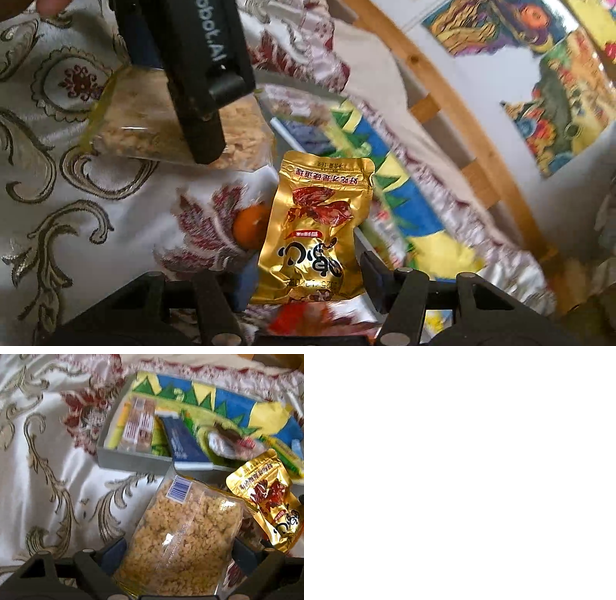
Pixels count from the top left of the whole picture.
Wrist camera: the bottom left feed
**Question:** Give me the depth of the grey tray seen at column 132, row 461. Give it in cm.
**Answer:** The distance from the camera to the grey tray seen at column 132, row 461 is 24.1 centimeters.

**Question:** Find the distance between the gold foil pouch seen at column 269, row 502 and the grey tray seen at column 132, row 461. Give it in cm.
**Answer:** A string stretched from the gold foil pouch seen at column 269, row 502 to the grey tray seen at column 132, row 461 would measure 15.8 centimeters.

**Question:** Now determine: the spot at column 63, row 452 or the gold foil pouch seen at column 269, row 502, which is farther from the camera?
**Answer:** Of the spot at column 63, row 452 and the gold foil pouch seen at column 269, row 502, the one sitting further away is the spot at column 63, row 452.

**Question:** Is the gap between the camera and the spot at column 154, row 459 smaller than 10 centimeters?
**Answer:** Nope.

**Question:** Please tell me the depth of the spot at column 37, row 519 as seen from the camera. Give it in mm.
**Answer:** The distance between the lens and the spot at column 37, row 519 is 172 millimeters.

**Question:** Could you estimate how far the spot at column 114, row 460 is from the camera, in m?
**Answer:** From the lens, the spot at column 114, row 460 is about 0.244 meters away.

